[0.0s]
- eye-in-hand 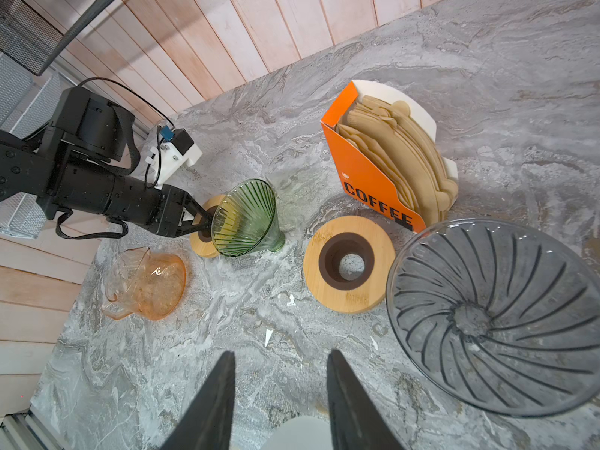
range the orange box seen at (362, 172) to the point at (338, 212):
9 cm
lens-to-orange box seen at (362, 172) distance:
25 cm
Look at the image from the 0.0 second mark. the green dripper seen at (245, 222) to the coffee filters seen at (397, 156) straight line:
20 cm
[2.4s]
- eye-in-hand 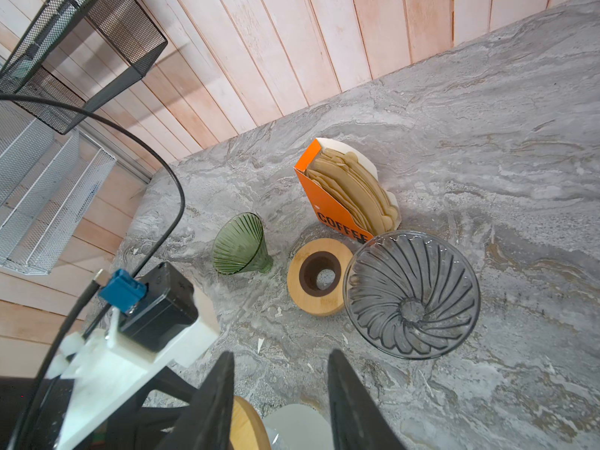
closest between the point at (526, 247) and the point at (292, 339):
the point at (526, 247)
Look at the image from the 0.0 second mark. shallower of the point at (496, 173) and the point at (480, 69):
the point at (496, 173)
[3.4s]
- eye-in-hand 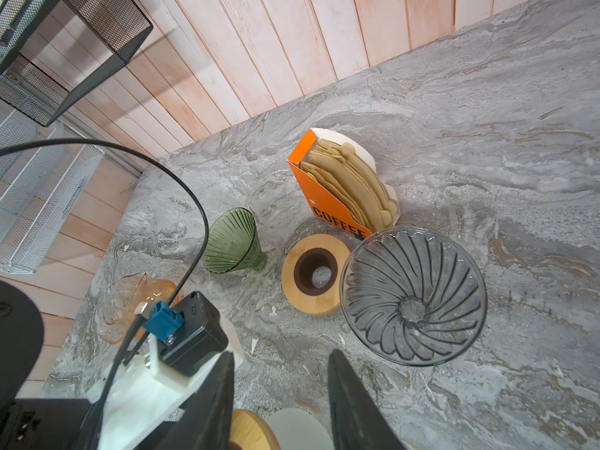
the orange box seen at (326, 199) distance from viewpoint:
31 cm
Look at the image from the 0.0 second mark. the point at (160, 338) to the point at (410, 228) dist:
39 cm
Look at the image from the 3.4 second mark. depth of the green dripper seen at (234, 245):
39 cm
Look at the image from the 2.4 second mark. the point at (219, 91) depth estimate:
58 cm
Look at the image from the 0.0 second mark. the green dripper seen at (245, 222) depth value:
33 cm
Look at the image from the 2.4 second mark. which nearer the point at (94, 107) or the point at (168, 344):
the point at (168, 344)
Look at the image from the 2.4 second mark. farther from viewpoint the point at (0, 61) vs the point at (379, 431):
the point at (0, 61)
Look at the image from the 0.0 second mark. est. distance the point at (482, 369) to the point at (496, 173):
17 cm
